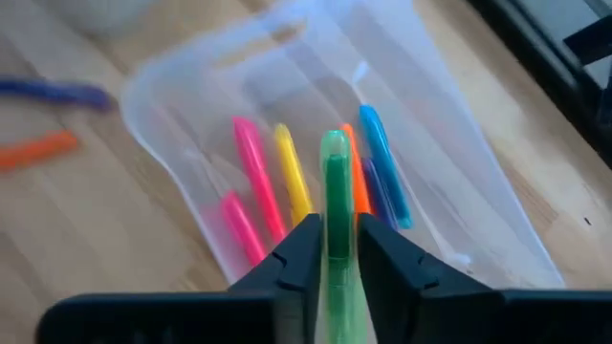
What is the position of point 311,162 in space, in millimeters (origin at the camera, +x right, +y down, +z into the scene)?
(0, -7, 213)

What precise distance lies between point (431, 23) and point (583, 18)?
122 mm

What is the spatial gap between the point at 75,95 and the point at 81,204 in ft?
0.227

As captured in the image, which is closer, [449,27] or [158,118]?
[158,118]

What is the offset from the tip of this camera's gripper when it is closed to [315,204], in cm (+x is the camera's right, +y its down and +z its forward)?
(-0.8, 0.3, 10.0)

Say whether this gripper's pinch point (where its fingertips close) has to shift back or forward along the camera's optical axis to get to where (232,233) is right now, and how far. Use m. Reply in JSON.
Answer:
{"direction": "forward", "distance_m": 0.094}

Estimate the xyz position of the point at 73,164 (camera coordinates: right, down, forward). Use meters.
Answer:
(-0.151, -0.005, 0.195)

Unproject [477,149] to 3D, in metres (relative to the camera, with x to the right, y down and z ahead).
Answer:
(0.123, -0.017, 0.229)

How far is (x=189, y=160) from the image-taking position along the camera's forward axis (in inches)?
8.04

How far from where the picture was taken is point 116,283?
19.2 cm

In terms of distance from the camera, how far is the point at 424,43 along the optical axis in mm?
231

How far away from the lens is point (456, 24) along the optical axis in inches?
9.29

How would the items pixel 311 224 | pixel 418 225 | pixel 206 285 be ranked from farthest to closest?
pixel 418 225
pixel 206 285
pixel 311 224

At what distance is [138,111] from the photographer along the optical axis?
0.203 m

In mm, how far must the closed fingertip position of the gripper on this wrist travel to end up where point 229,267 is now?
120

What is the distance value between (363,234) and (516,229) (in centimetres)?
19.5

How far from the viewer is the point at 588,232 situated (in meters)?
0.234

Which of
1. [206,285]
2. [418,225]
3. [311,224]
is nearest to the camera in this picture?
[311,224]

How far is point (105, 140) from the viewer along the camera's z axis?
199 mm

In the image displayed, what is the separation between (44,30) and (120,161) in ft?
0.327

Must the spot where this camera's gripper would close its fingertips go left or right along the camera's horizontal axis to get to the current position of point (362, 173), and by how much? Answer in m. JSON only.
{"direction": "right", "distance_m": 0.024}

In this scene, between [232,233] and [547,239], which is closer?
[232,233]

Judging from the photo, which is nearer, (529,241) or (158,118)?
(158,118)

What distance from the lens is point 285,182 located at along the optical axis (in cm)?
20.9

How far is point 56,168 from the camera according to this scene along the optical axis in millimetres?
194

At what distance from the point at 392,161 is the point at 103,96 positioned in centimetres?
19.2

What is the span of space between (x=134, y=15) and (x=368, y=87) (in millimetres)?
165
